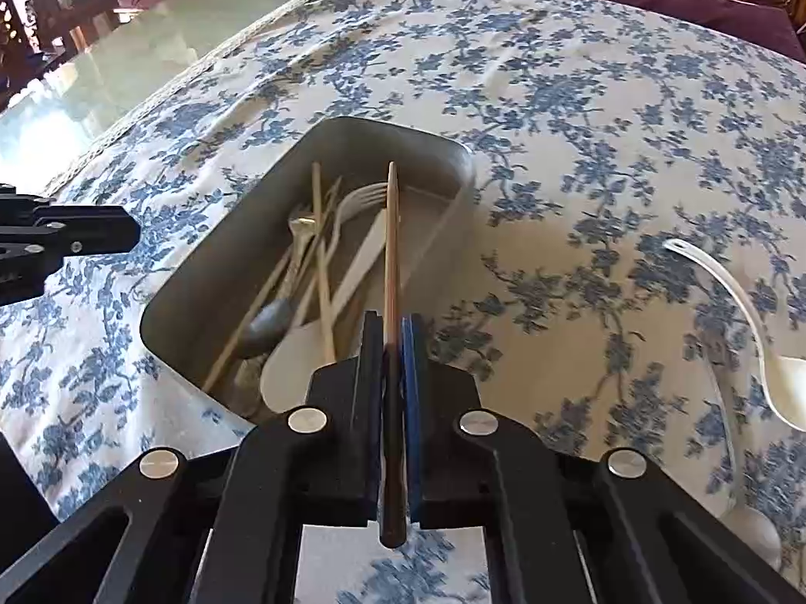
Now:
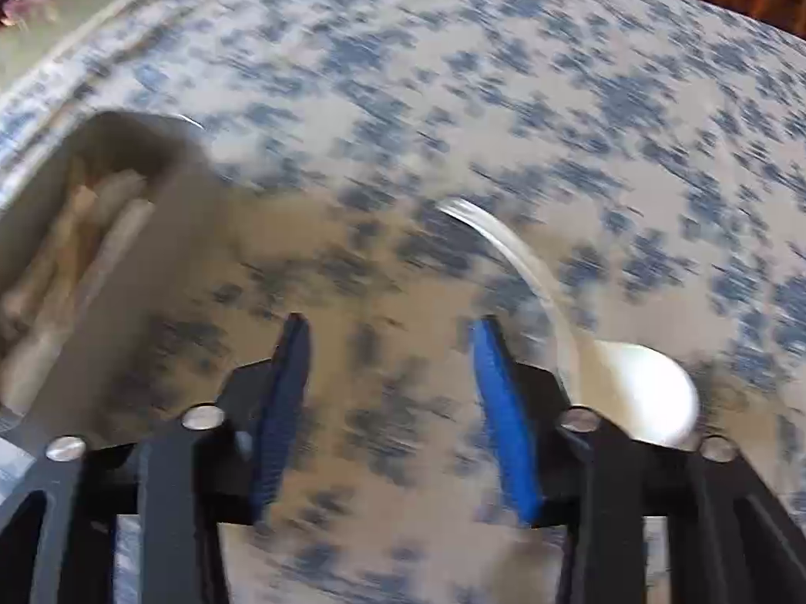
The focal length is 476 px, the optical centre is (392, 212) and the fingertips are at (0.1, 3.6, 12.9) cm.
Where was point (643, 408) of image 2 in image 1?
out of view
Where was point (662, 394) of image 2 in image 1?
out of view
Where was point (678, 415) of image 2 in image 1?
out of view
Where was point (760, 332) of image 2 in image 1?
out of view
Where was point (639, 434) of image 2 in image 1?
[800, 426]
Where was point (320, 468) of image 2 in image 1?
[591, 455]
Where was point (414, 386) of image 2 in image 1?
[658, 387]
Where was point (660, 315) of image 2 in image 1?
out of view
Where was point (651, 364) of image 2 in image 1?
out of view
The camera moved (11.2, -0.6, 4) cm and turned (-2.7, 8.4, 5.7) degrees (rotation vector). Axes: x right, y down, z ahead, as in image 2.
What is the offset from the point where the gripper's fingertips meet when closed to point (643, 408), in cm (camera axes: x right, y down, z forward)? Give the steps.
Same point in image 1: out of view, so can't triangulate
Depth ≈ 17.3 cm
Right of the camera ≈ 10.9 cm
Down from the camera ≈ 8.5 cm
Offset = (right, down, depth) - fingertips = (10.9, 8.5, 17.3) - (0.1, 3.6, 12.9) = (10.8, 4.9, 4.4) cm
Between the fingers? no
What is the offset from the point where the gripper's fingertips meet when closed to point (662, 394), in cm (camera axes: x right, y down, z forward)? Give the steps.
Same point in image 1: out of view, so can't triangulate
Depth ≈ 17.3 cm
Right of the camera ≈ 11.8 cm
Down from the camera ≈ 8.0 cm
Offset = (right, down, depth) - fingertips = (11.8, 8.0, 17.3) - (0.1, 3.6, 12.9) = (11.7, 4.4, 4.4) cm
Between the fingers? no
